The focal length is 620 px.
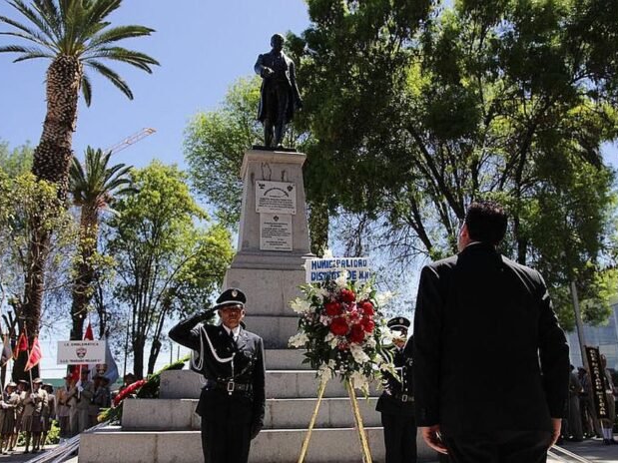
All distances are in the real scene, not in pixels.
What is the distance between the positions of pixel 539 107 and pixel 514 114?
826 millimetres

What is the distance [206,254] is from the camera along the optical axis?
36548 mm

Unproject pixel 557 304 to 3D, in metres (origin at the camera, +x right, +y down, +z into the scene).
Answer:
(8.74, 2.58, 21.91)

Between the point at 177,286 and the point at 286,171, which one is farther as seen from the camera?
the point at 177,286

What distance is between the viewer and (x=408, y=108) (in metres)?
19.6

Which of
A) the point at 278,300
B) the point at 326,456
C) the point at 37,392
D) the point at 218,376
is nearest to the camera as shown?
the point at 218,376

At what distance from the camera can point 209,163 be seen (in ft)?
114

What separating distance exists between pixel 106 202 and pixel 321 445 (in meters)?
30.7

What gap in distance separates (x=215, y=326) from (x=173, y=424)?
2848 mm

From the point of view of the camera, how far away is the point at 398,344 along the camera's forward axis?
7.78 meters

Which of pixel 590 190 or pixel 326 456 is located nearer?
pixel 326 456

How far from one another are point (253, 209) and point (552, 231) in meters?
9.43

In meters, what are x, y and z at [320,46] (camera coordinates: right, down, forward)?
(0.40, -6.13, 20.63)

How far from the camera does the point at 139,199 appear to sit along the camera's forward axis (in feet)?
118

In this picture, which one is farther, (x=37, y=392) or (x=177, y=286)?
(x=177, y=286)

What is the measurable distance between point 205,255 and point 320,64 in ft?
61.1

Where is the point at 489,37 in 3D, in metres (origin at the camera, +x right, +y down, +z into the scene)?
(5.85, -6.28, 20.17)

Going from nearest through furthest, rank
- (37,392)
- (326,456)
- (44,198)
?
(326,456), (37,392), (44,198)

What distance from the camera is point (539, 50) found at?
18.5 metres

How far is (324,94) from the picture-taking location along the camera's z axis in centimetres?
1944

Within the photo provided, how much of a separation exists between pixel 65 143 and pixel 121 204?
1199 centimetres

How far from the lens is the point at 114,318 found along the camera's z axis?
124 ft

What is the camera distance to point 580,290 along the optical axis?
70.7 feet
